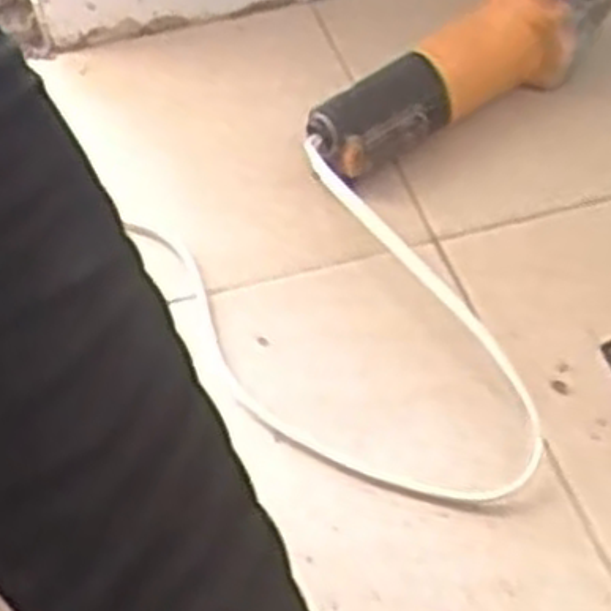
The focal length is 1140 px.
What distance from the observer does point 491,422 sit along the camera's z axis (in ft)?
2.046

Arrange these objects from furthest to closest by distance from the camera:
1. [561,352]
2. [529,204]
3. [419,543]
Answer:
[529,204]
[561,352]
[419,543]

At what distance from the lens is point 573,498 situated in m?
0.591

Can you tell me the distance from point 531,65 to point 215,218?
24.0 centimetres

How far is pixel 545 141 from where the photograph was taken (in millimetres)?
779

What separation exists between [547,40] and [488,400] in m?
0.270

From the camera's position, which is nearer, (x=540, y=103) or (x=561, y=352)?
(x=561, y=352)

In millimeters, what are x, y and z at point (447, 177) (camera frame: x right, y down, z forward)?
(94, -85, 757)

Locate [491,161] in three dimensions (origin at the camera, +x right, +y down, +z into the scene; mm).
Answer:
(124, -96, 765)

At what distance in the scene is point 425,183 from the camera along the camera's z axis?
753mm

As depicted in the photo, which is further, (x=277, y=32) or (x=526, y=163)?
(x=277, y=32)

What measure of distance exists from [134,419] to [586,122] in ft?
1.913

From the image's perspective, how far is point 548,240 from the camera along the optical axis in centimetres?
71.5

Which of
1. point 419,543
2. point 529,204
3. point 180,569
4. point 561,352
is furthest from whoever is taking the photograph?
point 529,204

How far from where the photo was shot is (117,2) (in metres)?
0.872

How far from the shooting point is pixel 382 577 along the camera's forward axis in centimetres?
56.8

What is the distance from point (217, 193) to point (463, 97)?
0.188m

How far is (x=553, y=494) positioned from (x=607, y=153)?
27.6cm

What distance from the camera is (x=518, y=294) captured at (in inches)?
26.94

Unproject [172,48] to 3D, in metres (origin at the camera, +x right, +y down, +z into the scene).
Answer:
(-0.101, -0.196, 0.871)

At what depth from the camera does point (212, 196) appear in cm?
76.5

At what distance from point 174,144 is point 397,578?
364 millimetres

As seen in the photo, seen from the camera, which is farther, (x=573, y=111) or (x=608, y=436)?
(x=573, y=111)
